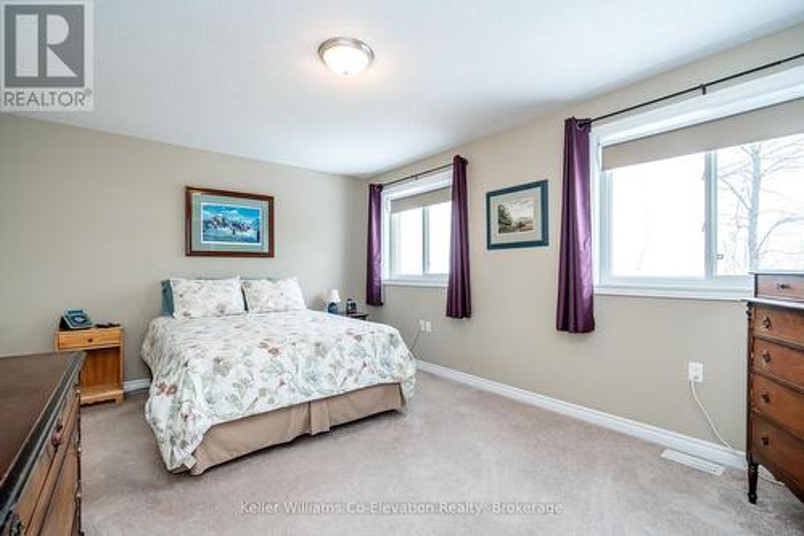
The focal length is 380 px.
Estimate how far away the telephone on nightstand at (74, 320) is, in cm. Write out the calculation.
Opposite edges: (59, 324), (93, 323)
True span ≈ 27.9 cm
Span in pixels = sqrt((93 - 59)^2 + (324 - 323)^2) = 34 px
Depth = focal length * true span / span in pixels = 380 * 27.9 / 34 = 311.8 cm
